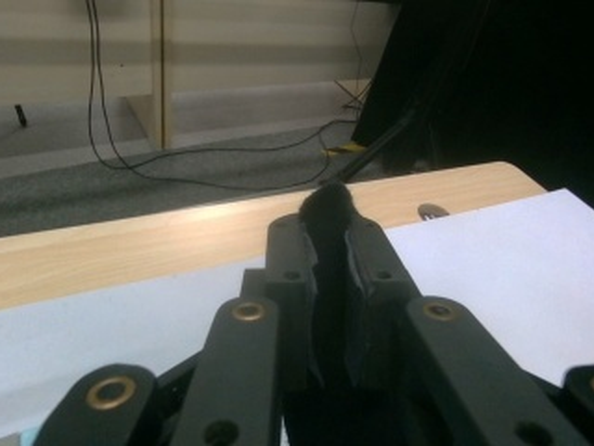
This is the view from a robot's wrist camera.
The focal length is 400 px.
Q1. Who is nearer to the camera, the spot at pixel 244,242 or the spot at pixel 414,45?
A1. spot at pixel 244,242

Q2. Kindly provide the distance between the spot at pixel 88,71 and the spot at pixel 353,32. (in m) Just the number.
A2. 1.03

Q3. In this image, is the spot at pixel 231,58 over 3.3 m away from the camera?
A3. No.

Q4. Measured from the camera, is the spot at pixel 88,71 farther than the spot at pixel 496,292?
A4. Yes.

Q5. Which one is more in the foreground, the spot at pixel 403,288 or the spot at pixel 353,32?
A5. spot at pixel 403,288

